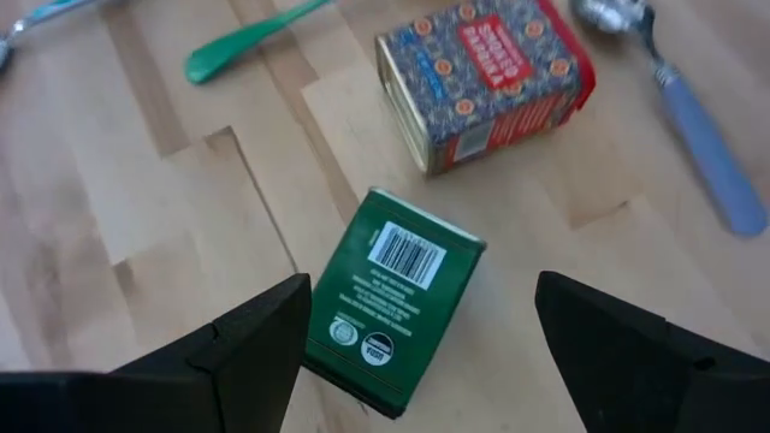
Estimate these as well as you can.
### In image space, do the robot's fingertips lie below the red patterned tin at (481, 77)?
Yes.

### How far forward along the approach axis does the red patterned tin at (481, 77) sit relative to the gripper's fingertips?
Approx. 3.5 inches.

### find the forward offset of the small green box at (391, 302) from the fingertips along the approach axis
Approx. 2.0 inches.

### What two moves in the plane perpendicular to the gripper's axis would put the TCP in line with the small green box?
Left by 0.4 inches and down by 1.4 inches.

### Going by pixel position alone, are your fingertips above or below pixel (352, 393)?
Above.

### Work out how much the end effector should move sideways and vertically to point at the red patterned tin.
Right by 1.2 inches and up by 2.2 inches.

